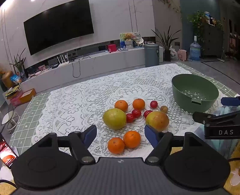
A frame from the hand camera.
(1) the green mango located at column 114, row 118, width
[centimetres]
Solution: ~7.2 centimeters
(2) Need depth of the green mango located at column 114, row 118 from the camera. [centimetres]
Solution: ~30.8 centimeters
